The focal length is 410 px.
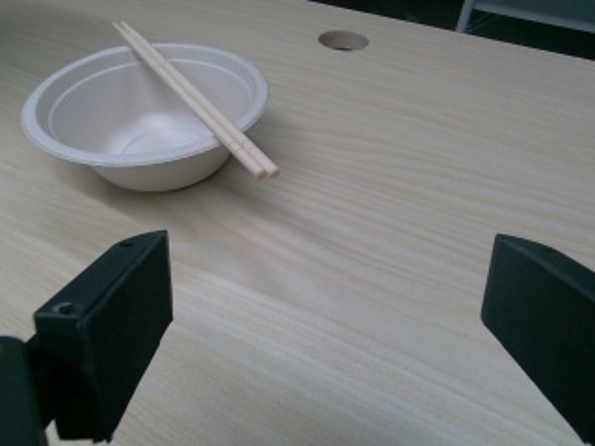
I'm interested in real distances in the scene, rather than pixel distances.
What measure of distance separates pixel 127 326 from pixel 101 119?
8.74 inches

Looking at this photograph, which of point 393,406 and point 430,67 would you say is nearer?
point 393,406

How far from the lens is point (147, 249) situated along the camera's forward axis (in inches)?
3.28

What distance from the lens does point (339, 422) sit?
0.502ft

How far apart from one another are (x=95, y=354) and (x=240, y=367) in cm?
10.9

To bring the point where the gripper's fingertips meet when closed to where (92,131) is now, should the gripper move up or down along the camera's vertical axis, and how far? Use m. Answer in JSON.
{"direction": "up", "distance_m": 0.064}

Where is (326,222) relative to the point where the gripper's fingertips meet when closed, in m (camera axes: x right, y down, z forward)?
(0.010, -0.007, 0.112)

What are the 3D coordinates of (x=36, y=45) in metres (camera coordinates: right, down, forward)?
(-0.243, -0.165, 0.367)

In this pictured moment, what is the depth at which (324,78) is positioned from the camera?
0.34 meters

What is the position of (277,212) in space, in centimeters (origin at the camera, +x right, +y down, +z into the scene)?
(-1.1, -0.6, 22.8)

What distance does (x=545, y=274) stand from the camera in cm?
7.9

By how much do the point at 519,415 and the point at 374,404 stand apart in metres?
0.06

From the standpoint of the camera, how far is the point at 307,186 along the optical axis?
24.4cm

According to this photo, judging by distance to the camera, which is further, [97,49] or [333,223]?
[97,49]

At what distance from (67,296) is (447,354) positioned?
15.6 centimetres

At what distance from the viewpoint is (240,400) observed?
15.6cm

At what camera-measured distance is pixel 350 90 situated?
33.0cm

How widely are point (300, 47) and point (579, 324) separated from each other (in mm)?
365

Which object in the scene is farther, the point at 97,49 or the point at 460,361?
the point at 97,49

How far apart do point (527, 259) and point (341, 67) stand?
30.8 cm

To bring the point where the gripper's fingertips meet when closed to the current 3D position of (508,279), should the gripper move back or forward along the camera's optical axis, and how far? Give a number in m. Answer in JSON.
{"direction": "back", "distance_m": 0.022}

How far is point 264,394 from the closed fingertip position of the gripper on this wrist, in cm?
7.9

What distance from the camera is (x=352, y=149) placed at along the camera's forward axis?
27.2cm

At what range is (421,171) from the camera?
260mm

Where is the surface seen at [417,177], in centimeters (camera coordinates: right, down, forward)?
(7.5, -2.9, 25.6)

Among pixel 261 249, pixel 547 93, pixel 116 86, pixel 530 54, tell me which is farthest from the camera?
pixel 530 54

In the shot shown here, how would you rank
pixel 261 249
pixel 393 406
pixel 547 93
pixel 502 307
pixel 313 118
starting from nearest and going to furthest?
pixel 502 307, pixel 393 406, pixel 261 249, pixel 313 118, pixel 547 93
